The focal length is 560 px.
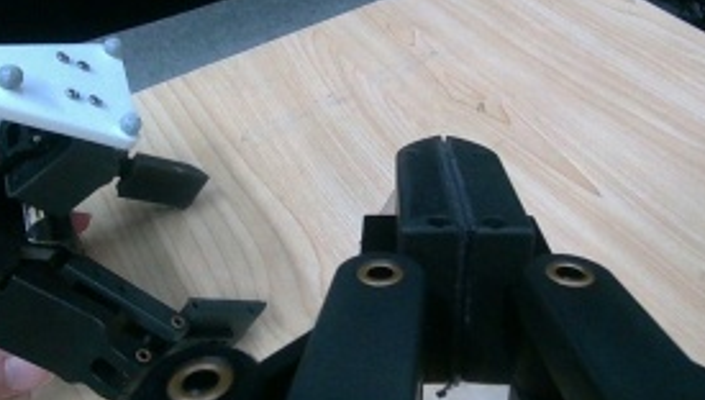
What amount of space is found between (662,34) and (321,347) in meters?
0.430

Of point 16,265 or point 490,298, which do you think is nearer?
point 490,298

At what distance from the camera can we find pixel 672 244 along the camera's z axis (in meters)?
0.281

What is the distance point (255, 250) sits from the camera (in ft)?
0.947

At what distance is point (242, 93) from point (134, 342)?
0.203m

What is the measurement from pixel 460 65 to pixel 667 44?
0.519 feet

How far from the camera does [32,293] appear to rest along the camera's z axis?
183mm

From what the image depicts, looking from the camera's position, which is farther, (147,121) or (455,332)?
(147,121)

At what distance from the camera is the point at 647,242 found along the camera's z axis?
28.3 centimetres

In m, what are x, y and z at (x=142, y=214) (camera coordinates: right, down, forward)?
(-0.112, 0.007, 0.305)

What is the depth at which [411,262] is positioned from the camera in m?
0.078

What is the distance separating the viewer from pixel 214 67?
381mm

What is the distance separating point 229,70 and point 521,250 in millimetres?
331

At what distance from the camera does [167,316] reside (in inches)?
8.39

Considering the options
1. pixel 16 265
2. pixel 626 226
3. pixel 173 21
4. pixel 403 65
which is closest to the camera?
pixel 16 265

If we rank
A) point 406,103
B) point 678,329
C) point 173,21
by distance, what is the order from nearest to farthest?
point 678,329 < point 406,103 < point 173,21

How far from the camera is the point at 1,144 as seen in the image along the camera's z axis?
18.5 centimetres

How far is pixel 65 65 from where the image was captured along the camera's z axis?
0.601 feet

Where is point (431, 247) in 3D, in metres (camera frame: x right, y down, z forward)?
(0.012, 0.007, 0.084)

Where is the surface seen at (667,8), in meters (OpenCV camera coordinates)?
(0.852, -0.515, 1.417)

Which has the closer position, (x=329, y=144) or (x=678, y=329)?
(x=678, y=329)

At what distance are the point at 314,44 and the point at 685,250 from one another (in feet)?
0.882

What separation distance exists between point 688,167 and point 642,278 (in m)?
0.090
